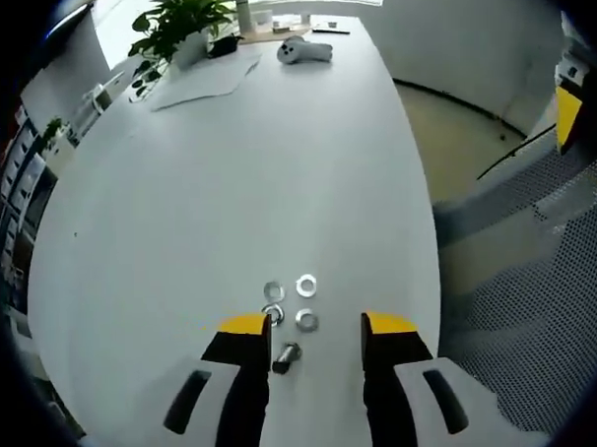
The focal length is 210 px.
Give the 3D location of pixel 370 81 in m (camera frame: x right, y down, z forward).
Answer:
(0.140, -0.286, 0.327)

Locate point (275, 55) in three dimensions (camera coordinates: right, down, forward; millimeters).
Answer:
(-73, -458, 430)

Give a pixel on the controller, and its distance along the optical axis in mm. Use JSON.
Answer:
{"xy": [302, 50], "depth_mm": 358}

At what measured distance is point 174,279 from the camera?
7.17 inches

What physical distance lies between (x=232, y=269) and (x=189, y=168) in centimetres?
15.8

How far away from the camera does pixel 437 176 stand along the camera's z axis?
1102 mm

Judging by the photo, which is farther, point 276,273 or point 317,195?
point 317,195

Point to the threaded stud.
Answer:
(286, 355)

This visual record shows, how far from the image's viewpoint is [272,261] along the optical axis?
0.605ft

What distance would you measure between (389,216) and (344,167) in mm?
75

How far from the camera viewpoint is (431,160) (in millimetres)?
1157

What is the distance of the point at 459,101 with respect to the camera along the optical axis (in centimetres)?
155.5

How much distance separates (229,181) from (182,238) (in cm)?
8.4

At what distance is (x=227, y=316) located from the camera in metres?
0.16

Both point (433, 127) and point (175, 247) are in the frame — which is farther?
point (433, 127)

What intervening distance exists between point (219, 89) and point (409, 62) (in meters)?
2.07

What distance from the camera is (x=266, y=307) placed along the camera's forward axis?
16.6cm

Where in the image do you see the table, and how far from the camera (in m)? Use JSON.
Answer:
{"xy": [222, 170], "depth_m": 0.239}

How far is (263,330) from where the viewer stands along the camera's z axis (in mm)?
85

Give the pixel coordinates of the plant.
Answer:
(177,13)

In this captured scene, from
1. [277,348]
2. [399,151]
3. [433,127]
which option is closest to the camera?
[277,348]

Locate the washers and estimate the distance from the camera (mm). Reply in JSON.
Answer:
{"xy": [305, 286], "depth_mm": 172}
